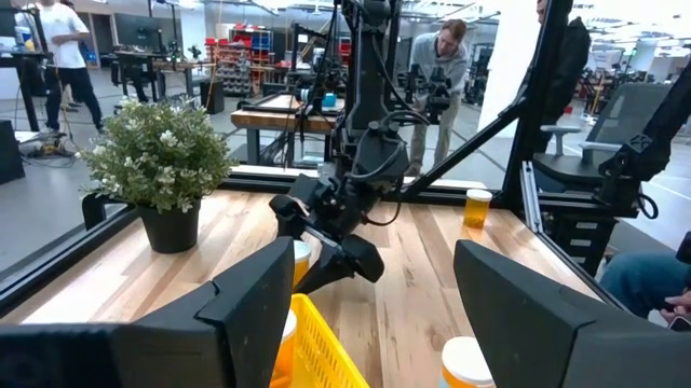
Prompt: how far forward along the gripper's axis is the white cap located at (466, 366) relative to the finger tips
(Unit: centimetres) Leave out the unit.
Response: 11.2

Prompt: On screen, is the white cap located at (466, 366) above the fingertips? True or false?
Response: False.

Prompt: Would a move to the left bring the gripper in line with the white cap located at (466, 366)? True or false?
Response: False.

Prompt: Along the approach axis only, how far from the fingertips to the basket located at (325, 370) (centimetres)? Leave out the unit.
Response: 13.6

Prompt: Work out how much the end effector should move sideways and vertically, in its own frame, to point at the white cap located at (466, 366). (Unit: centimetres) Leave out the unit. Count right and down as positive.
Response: [8.2, 16.1]

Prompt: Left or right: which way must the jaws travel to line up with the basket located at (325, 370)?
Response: left

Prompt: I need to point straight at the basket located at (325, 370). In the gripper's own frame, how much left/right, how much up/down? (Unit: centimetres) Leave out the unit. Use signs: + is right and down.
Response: [-3.0, 18.9]

